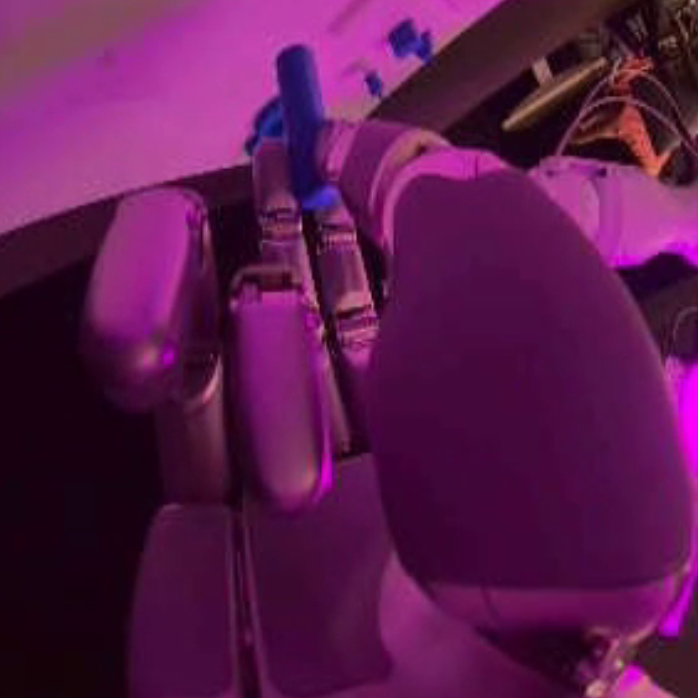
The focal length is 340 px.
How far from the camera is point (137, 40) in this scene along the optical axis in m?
0.115

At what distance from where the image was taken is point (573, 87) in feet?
3.717

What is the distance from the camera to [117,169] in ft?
0.644

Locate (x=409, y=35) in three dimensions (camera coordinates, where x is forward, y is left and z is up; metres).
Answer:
(0.197, -0.039, 0.185)

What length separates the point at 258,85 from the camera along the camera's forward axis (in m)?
0.205

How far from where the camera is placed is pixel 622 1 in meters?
0.314

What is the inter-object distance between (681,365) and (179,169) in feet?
2.465

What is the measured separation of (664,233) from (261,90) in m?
0.510

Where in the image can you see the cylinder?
(298, 112)

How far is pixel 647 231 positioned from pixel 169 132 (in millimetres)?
533

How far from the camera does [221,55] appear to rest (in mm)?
158

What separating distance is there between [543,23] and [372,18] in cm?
34.3

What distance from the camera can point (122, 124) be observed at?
0.529 feet

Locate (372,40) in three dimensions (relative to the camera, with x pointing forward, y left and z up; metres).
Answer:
(0.212, -0.012, 0.190)

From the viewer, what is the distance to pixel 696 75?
0.582 metres
